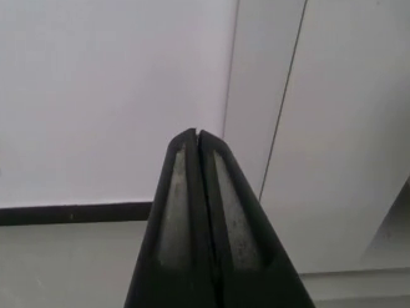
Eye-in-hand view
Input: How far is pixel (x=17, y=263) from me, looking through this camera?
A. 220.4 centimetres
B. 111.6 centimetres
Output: B
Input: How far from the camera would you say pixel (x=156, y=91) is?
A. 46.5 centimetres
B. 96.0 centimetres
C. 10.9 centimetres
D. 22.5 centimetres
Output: B
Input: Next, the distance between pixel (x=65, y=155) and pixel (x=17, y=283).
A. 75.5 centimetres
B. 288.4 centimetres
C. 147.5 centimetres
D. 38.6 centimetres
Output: D
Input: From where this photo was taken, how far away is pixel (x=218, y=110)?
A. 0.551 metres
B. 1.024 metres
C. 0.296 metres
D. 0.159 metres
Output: B
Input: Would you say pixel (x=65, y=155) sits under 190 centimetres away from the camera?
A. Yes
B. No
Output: A
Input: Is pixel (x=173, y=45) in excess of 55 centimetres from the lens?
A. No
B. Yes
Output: B
